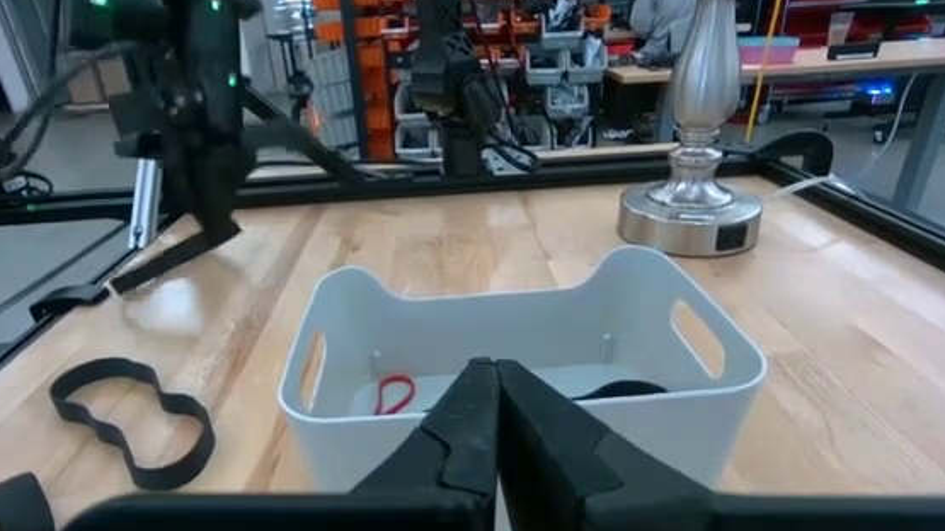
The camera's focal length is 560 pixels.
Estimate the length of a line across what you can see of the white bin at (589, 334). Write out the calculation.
Real size: about 18.9 cm
Edges: (284, 372), (764, 365)
Size in pixels = sqrt((764 - 284)^2 + (372 - 365)^2) = 480 px
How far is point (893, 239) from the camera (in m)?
0.446
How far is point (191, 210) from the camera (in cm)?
47.9
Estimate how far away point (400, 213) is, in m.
0.592
